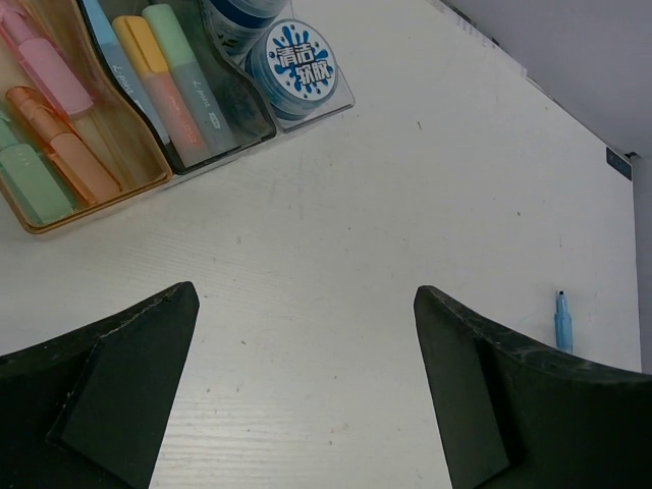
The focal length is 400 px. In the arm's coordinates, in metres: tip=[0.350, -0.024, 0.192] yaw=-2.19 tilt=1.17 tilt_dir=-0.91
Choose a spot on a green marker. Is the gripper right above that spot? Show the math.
Green marker: at (35, 188)
Where the gripper would land: (179, 310)
Error right in the picture ≈ -0.095 m
Error up in the picture ≈ 0.070 m
Picture right, in the arm's axes = (cos(yaw), sin(yaw)) = (cos(-2.19), sin(-2.19)) = (-0.580, -0.814)
Picture up, in the arm's axes = (-sin(yaw), cos(yaw)) = (0.814, -0.580)
Move = error right × picture right + error up × picture up = -0.095 × (-0.580, -0.814) + 0.070 × (0.814, -0.580) = (0.112, 0.037) m
Goal = tip + move = (0.350, -0.024) + (0.112, 0.037) = (0.462, 0.013) m
Distance to move = √(0.112² + 0.037²) = 0.118 m
Lined up (within 0.02 m)? 0.118 ≥ 0.02, so no
